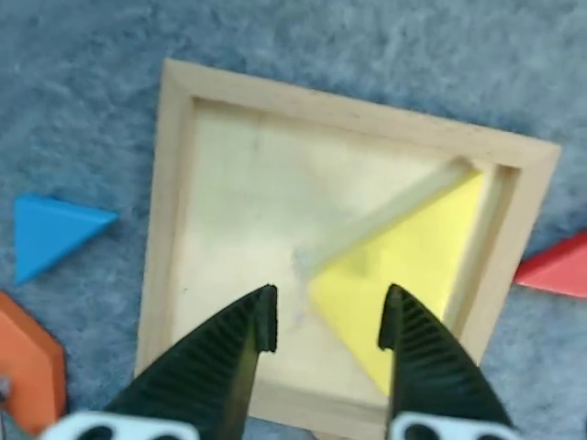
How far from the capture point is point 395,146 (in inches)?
5.19

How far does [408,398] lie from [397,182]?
0.072m

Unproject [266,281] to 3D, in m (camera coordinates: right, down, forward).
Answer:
(-0.013, 0.022, 0.148)

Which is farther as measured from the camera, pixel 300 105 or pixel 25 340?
pixel 25 340

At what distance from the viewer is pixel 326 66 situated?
5.09 inches

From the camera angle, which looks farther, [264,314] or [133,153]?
[133,153]

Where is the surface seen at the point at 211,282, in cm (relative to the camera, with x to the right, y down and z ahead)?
(-3.4, 2.3, 15.0)

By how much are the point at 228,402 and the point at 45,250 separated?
0.100 m

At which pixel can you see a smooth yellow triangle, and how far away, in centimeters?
(413, 257), 13.8 centimeters

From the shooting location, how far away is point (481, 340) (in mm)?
142

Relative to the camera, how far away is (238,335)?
10.1cm

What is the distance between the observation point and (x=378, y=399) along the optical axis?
15.8 centimetres

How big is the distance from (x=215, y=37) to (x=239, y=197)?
51 mm

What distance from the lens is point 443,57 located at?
126 millimetres

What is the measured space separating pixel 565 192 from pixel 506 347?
0.193ft

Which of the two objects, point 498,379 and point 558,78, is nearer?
point 558,78

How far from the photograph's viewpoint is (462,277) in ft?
0.452

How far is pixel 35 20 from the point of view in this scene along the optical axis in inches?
5.20

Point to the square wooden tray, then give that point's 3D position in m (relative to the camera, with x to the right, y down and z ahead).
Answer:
(175,182), at (-0.042, -0.012, 0.134)
